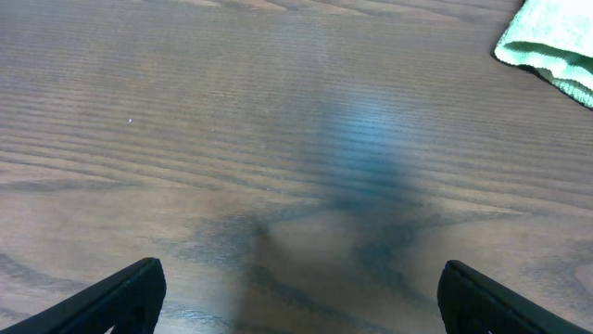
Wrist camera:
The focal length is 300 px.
From this vantage point, how far off is the green cloth near [547, 40]? Use cm. Just the number.
=> 21.9
What would it take, sideways and vertically, for the arm to point at the green cloth near [547, 40]? Use cm. Just the number. Use signs: + is right and up.
=> 18.3, 6.0
